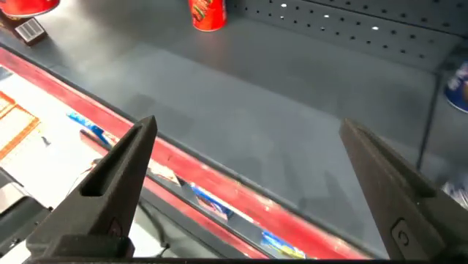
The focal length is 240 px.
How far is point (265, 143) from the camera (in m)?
0.298
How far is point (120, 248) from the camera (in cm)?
6.1
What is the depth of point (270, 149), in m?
0.293
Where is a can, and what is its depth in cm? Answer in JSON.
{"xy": [213, 17], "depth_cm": 42.1}
